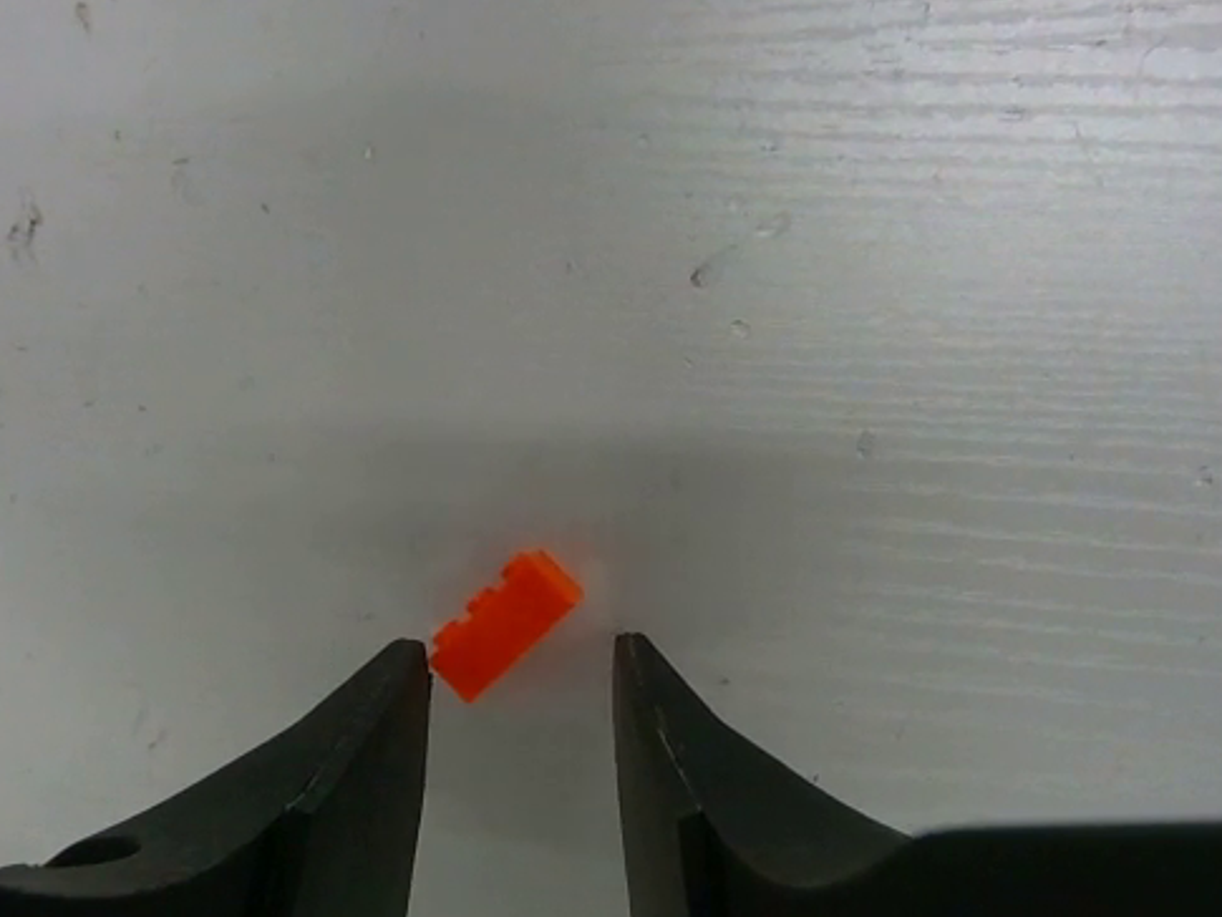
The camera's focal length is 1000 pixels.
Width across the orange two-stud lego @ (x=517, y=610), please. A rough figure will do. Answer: 1 cm.
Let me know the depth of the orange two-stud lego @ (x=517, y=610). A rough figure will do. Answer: 15 cm.
